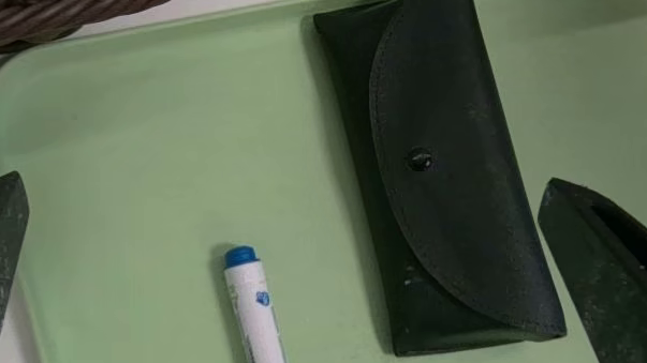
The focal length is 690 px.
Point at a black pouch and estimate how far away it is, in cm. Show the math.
Position in the image: (472, 298)
Opposite edges: (387, 2), (481, 346)
Size in pixels = √((481 - 387)² + (346 - 2)²) = 357 px
Physical size ≈ 16.0 cm
Depth = focal length × physical size / size in pixels = 690 × 16.0 / 357 = 30.9 cm
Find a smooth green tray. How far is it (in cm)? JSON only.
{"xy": [162, 124], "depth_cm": 31.2}
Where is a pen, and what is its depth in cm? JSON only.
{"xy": [248, 287], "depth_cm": 28.7}
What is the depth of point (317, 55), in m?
0.34
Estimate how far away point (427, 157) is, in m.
0.30
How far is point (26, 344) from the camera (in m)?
0.28
